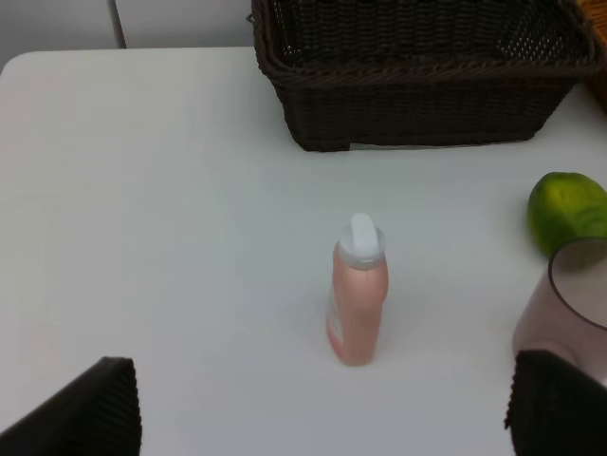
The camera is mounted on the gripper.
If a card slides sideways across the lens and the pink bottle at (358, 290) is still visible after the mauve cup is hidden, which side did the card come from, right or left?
right
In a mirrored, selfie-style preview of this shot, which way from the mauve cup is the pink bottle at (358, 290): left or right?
right
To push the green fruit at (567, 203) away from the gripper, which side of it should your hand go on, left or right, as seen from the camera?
left
